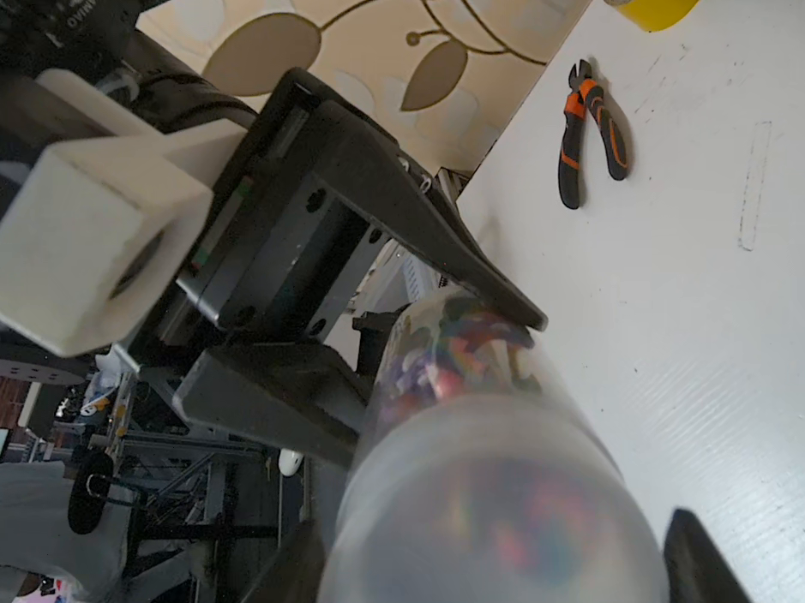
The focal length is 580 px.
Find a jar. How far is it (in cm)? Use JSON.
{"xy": [490, 577], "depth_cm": 8.9}
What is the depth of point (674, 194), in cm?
44.9
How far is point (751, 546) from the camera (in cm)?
33.7
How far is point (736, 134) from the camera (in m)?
0.416
